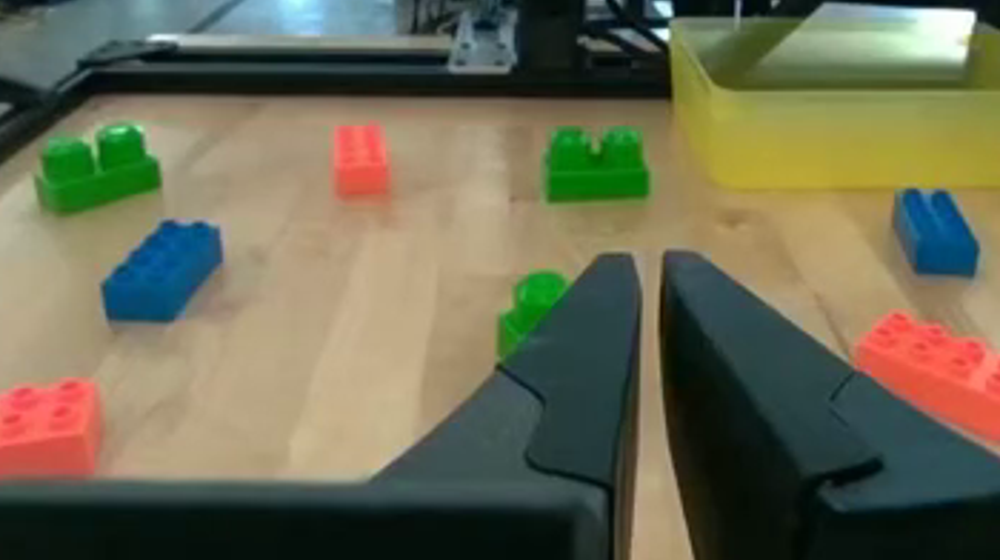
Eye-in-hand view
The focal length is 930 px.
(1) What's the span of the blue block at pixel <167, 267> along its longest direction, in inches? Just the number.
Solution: 2.5
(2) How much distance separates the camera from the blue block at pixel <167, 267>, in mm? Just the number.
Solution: 440
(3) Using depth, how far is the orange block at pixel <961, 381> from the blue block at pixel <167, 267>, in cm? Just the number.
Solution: 35.7
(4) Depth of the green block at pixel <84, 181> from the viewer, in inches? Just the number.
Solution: 21.0
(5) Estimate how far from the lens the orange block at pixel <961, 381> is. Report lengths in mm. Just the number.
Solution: 368
